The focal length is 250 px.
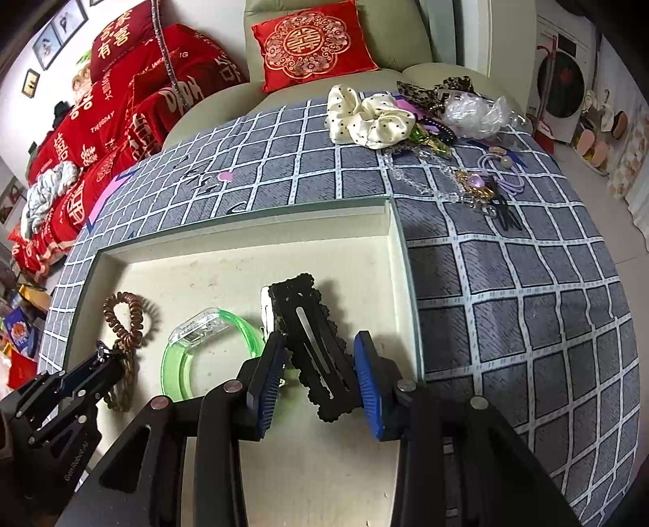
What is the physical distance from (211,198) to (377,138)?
0.556ft

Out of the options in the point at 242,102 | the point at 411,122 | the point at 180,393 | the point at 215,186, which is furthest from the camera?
the point at 242,102

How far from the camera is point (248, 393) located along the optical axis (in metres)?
0.08

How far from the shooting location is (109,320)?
0.15m

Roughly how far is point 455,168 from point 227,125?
0.34 metres

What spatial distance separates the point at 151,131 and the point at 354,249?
2.992ft

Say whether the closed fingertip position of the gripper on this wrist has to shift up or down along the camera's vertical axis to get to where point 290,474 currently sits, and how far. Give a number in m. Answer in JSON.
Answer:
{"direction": "down", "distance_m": 0.070}

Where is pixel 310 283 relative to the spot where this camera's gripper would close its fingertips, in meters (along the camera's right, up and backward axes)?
(-0.005, 0.033, -0.011)

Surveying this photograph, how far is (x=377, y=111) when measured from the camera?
194 millimetres

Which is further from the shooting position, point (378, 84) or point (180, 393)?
point (378, 84)

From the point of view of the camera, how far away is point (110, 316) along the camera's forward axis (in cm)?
15.7

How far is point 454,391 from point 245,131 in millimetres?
366

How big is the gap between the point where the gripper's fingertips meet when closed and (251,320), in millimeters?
49

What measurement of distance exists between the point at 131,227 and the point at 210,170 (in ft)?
0.42

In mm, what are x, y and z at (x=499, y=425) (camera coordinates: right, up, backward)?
(56, -46, -51)

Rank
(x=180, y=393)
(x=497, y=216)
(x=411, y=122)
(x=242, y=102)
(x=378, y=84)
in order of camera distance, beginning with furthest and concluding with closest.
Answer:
(x=242, y=102), (x=378, y=84), (x=411, y=122), (x=497, y=216), (x=180, y=393)

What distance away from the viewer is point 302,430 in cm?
11.4

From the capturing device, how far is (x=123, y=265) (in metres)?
0.21

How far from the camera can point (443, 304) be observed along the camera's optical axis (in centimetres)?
13.2

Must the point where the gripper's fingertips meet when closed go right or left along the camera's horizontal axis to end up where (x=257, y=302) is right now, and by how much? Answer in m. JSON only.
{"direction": "left", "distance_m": 0.040}

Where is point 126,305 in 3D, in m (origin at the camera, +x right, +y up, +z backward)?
(-0.180, -0.027, -0.183)

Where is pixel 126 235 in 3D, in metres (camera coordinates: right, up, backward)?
(-0.243, 0.053, -0.245)

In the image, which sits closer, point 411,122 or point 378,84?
point 411,122

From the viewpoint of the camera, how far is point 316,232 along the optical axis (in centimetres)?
16.2

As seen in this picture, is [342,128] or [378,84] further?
[378,84]

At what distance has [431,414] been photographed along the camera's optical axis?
0.06 meters

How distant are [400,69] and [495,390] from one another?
101.8 centimetres
